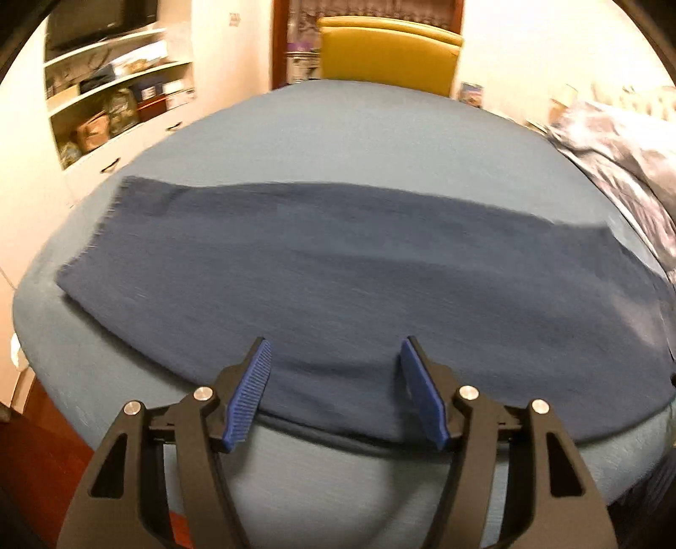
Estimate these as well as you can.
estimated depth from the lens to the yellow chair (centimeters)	107
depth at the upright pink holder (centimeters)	upright pink holder not visible
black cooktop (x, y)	not found
